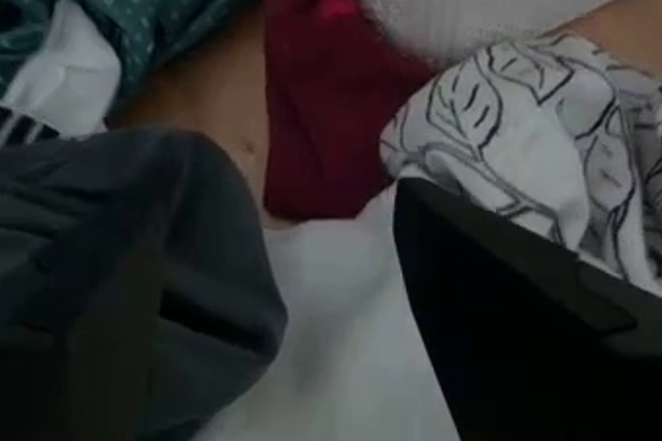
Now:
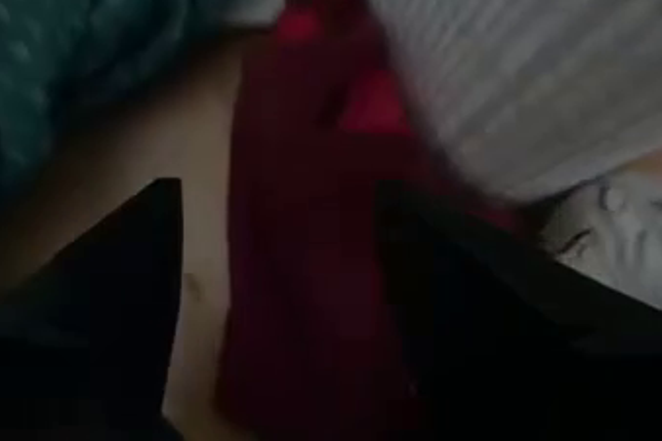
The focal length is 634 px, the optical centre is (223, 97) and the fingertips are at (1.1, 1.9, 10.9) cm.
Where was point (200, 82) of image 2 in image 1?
[243, 38]
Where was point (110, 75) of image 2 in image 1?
[186, 28]
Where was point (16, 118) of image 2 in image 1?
[134, 32]
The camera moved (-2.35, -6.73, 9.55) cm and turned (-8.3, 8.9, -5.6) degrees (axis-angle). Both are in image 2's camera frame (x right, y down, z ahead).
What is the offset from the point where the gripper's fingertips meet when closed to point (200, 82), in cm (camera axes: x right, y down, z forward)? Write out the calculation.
Match in image 1: (243, 38)
Lens distortion: small
Without the rotation = (243, 38) rotated by (8.3, -8.9, 5.6) degrees = (154, -60)
Parallax in y = -60 − 82 = -142 px
Pixels from centre = -60 − 97 = -157 px
Depth = (focal length × move down − pixels from centre × move ahead) ÷ parallax = (634 × (-6.73) − (-157) × 9.55) ÷ (-142) = (-4266.82 − (-1499.35)) ÷ (-142) = -2767.47 ÷ (-142) = 19.5 cm
Right of the camera = (x − centre x) × depth ÷ focal length = (200 − 223) × 19.5 ÷ 634 = -0.7 cm
Down from the camera = (y − centre y) × depth ÷ focal length = (82 − 97) × 19.5 ÷ 634 = -0.5 cm
From the fingertips = (right, down, depth) − fingertips = (-0.7, -0.5, 19.5) − (1.1, 1.9, 10.9) = (-1.8, -2.4, 8.6) cm
Would the fingertips close on that exact spot? no
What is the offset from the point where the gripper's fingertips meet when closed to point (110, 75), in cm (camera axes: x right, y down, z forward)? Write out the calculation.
Match in image 1: (186, 28)
Lens distortion: small
Without the rotation = (186, 28) rotated by (8.3, -8.9, 5.6) degrees = (95, -78)
Parallax in y = -78 − 75 = -153 px
Pixels from centre = -78 − 97 = -175 px
Depth = (focal length × move down − pixels from centre × move ahead) ÷ parallax = (634 × (-6.73) − (-175) × 9.55) ÷ (-153) = (-4266.82 − (-1671.25)) ÷ (-153) = -2595.57 ÷ (-153) = 17.0 cm
Right of the camera = (x − centre x) × depth ÷ focal length = (110 − 223) × 17.0 ÷ 634 = -3.0 cm
Down from the camera = (y − centre y) × depth ÷ focal length = (75 − 97) × 17.0 ÷ 634 = -0.6 cm
From the fingertips = (right, down, depth) − fingertips = (-3.0, -0.6, 17.0) − (1.1, 1.9, 10.9) = (-4.1, -2.5, 6.1) cm
Would the fingertips close on that exact spot? no
